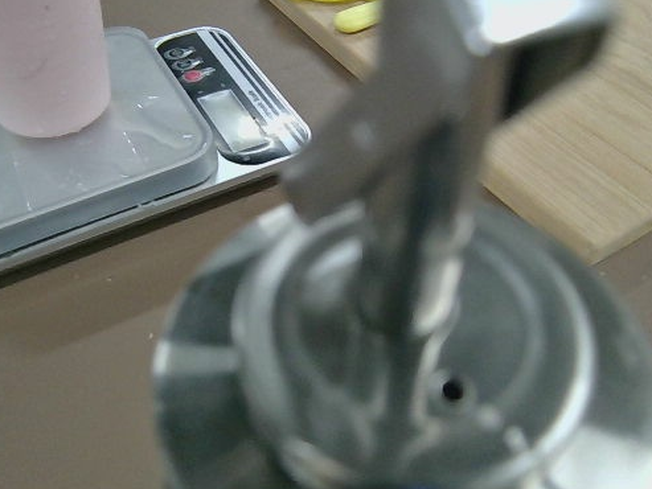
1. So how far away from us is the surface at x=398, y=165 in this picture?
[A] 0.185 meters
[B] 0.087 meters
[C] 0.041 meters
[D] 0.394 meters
B
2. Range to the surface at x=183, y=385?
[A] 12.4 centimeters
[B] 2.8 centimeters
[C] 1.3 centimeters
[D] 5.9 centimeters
A
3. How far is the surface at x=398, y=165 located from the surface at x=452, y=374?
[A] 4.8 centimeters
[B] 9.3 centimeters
A
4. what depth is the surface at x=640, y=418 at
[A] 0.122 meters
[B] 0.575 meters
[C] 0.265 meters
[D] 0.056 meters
A
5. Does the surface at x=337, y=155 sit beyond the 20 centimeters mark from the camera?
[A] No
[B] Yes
A
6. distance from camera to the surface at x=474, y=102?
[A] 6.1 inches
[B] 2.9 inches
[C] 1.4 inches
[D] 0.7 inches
B
